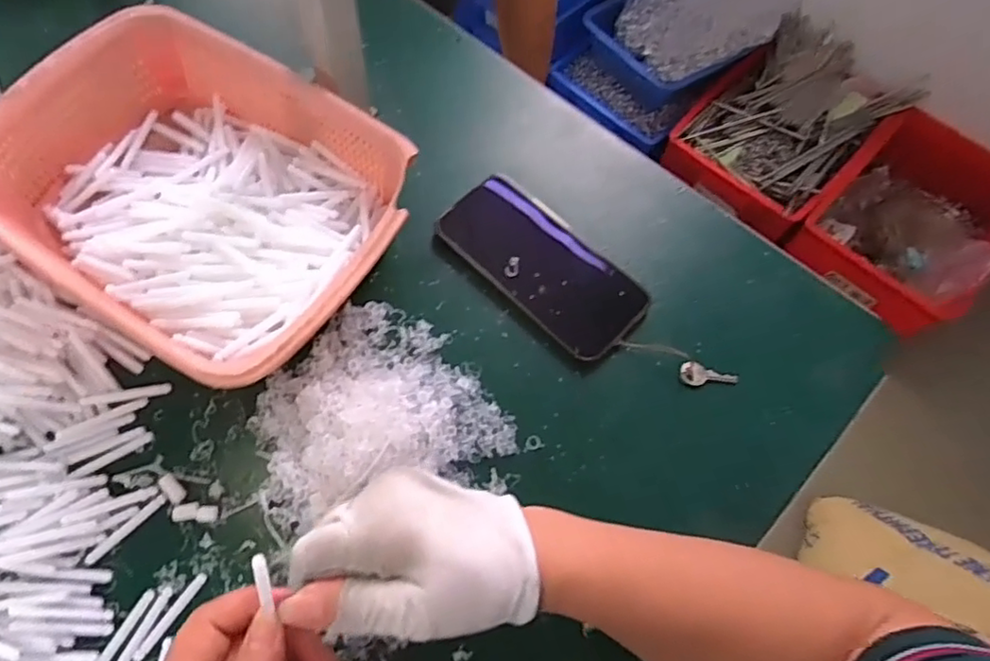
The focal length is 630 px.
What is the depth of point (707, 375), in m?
0.441
